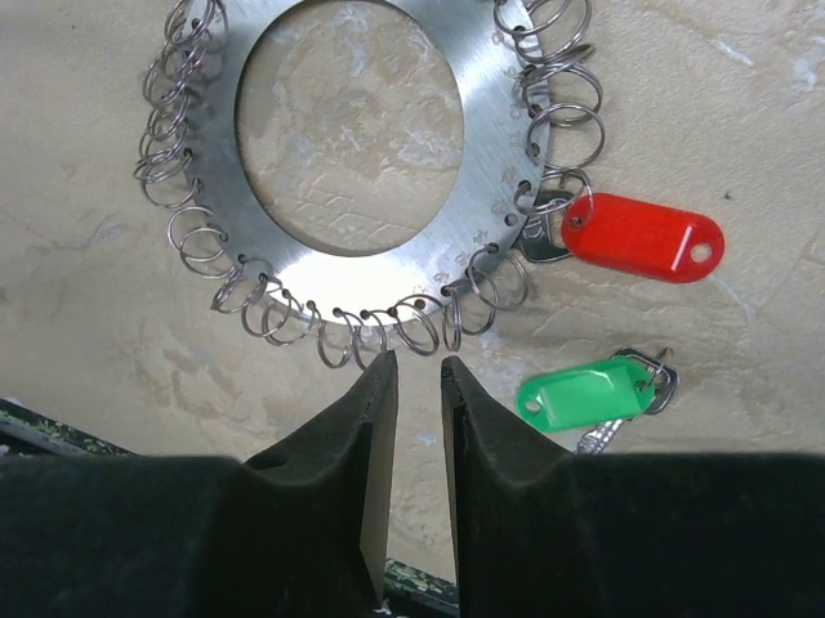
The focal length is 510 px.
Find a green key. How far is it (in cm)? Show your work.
Location: (614, 389)
Edge pixels: (578, 367), (592, 423)
Size in pixels = √((592 - 578)² + (423 - 367)²) = 58 px
Actual size ≈ 2.1 cm
Distance from the camera = focal length × actual size / size in pixels = 510 × 2.1 / 58 = 18.5 cm
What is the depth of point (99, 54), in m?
0.198
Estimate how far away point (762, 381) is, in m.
0.164
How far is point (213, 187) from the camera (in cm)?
20.0
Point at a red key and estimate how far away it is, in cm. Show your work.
Location: (632, 237)
Edge pixels: (565, 221), (722, 256)
Size in pixels = √((722 - 565)² + (256 - 221)²) = 161 px
Actual size ≈ 4.9 cm
Distance from the camera = focal length × actual size / size in pixels = 510 × 4.9 / 161 = 15.5 cm
